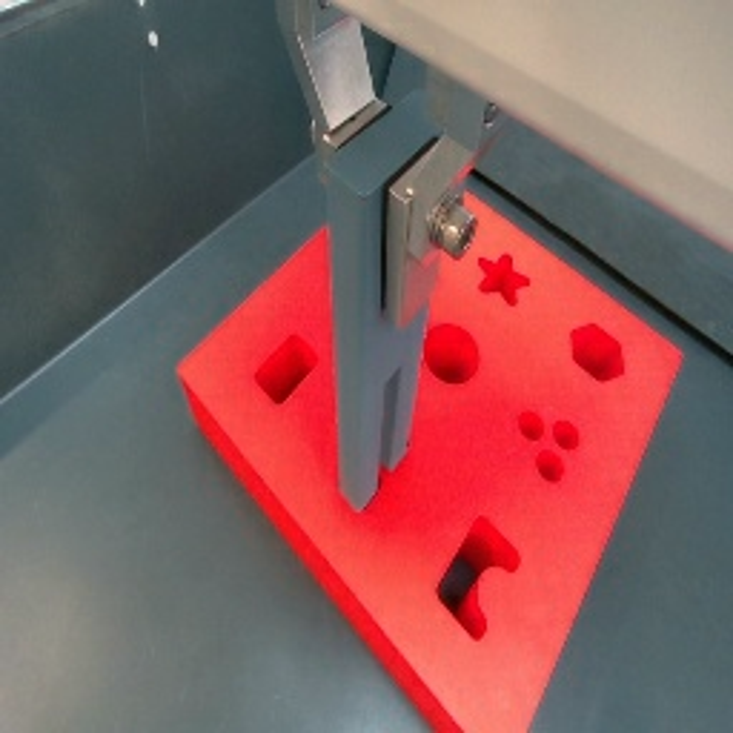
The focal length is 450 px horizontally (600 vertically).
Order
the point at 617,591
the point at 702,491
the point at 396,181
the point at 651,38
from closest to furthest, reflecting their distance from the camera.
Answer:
the point at 651,38 < the point at 396,181 < the point at 617,591 < the point at 702,491

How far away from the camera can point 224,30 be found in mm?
340

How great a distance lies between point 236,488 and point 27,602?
122 millimetres

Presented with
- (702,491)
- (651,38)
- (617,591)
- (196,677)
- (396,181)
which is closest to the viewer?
(651,38)

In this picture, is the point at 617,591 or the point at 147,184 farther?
the point at 147,184

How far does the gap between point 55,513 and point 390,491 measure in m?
0.209

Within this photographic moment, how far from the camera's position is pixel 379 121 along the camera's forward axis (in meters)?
0.125

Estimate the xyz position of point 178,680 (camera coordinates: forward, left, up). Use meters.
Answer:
(0.238, 0.096, -0.127)

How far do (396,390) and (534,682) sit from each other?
0.118 meters

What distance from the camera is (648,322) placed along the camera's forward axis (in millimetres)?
365

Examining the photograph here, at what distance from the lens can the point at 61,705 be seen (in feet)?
0.755

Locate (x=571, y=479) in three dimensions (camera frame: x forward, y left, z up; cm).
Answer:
(24.5, -11.7, -4.7)

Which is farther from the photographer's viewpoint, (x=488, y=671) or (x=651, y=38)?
(x=488, y=671)

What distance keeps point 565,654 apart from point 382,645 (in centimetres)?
11.1

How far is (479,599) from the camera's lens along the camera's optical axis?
0.215 metres

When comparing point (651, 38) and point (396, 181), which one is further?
point (396, 181)

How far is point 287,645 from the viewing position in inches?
9.77

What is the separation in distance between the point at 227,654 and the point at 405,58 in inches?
17.09

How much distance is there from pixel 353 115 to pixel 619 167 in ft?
0.264

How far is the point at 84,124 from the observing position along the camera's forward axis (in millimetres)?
292

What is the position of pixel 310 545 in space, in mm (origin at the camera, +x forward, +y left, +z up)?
(232, 25, -70)

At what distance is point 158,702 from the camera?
0.765ft

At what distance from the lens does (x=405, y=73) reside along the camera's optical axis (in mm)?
463
